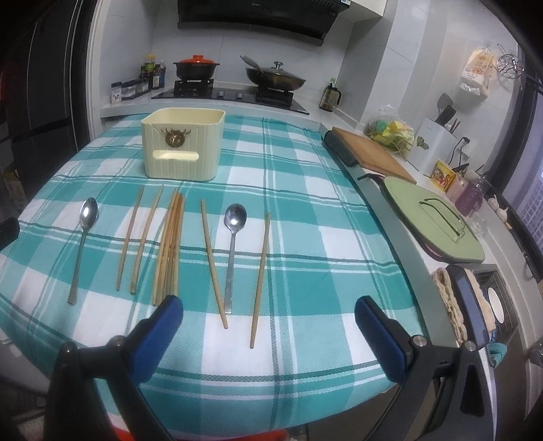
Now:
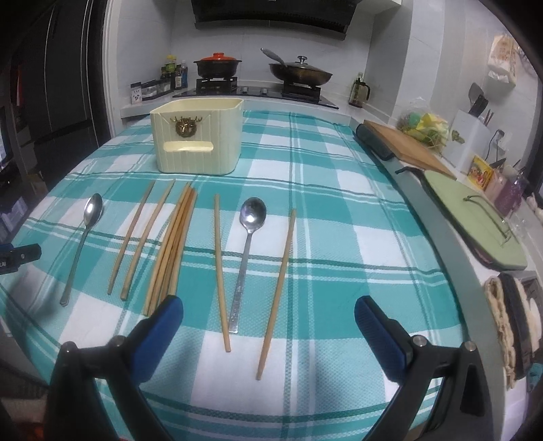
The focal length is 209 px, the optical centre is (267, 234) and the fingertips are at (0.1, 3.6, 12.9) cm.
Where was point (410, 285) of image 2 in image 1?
[367, 274]
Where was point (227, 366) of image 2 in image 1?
[226, 339]
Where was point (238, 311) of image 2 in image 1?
[231, 297]
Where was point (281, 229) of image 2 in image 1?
[258, 230]
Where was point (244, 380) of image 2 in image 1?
[240, 349]
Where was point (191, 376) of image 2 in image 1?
[199, 350]
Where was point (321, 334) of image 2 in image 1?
[296, 312]
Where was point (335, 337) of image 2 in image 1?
[307, 314]
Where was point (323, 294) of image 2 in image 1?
[296, 282]
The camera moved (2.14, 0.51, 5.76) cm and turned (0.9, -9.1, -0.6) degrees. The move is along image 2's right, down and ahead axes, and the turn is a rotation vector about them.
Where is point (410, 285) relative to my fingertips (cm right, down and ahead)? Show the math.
In image 1: (367, 274)
Lens distortion: too large to triangulate
Estimated depth ≈ 22.5 cm
Right of the camera ≈ 19.0 cm
Down from the camera ≈ 6.8 cm
From the fingertips = (right, down, depth) − fingertips = (19.0, 6.8, 22.5) − (0.1, 3.6, 12.9) = (18.9, 3.2, 9.6) cm
Between the fingers? no
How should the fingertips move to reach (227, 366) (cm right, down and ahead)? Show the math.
In image 1: (226, 339)
Lens distortion: significant, but it mostly cancels in the depth
Without the rotation = (226, 339) rotated by (-0.9, 9.1, 0.6) degrees = (258, 341)
Disparity in x = 258 − 227 = 31 px
Pixels from centre = 258 − 267 = -9 px
Depth = (focal length × move right − pixels from centre × move ahead) ÷ disparity = (209 × 2.14 − (-9) × 5.76) ÷ 31 = (447.26 − (-51.84)) ÷ 31 = 499.1 ÷ 31 = 16.1 cm
Right of the camera ≈ -3.7 cm
Down from the camera ≈ 12.1 cm
From the fingertips = (right, down, depth) − fingertips = (-3.7, 12.1, 16.1) − (0.1, 3.6, 12.9) = (-3.8, 8.5, 3.2) cm
Between the fingers? no
